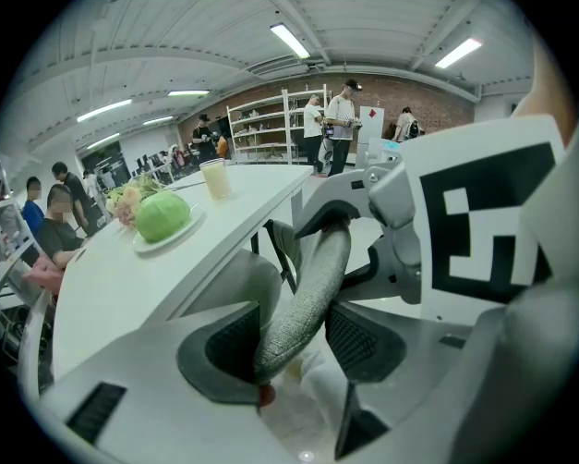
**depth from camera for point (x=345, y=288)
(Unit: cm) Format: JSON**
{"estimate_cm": 12.9}

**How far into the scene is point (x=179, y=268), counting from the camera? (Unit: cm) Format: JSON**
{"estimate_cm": 14.4}

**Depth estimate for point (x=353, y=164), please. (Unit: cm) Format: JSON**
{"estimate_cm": 328.2}

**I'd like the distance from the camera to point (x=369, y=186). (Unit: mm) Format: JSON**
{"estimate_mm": 92}

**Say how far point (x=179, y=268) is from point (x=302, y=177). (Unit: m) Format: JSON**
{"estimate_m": 0.380}

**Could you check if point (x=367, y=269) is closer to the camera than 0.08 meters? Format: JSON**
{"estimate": false}

